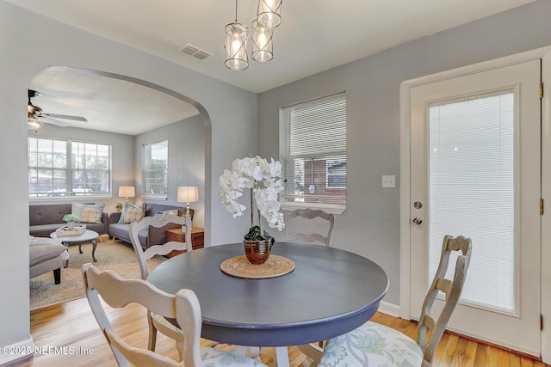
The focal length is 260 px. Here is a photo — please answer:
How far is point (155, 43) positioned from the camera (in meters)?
2.26

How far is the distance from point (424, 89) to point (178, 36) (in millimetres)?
2100

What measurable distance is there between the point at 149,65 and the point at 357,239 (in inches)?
102

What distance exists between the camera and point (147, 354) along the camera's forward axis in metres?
0.62

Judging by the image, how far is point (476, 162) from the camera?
1.95 metres

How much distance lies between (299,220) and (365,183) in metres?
0.93

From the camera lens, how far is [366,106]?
2.49 meters

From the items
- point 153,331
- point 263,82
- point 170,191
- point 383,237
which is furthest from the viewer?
point 170,191

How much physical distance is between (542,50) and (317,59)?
163cm

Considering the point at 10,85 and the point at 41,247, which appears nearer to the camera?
the point at 10,85

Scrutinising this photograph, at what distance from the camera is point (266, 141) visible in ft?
11.2

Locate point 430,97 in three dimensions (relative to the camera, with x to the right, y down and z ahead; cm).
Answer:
(128, -71, 213)

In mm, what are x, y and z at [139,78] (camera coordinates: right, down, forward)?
(-1244, -963, 2365)

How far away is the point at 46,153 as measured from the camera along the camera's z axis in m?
5.46

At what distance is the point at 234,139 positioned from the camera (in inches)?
127

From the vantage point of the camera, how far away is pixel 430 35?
213 centimetres

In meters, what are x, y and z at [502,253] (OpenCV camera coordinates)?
(1.62, 0.50, 1.85)

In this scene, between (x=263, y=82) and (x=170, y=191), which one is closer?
(x=263, y=82)

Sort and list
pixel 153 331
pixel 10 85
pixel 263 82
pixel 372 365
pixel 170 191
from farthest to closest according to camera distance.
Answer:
pixel 170 191, pixel 263 82, pixel 10 85, pixel 153 331, pixel 372 365

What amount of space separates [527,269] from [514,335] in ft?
1.56

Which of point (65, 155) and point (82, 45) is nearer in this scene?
point (82, 45)

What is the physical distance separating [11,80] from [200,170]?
2.95 meters

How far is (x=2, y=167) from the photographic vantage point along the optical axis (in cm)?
171
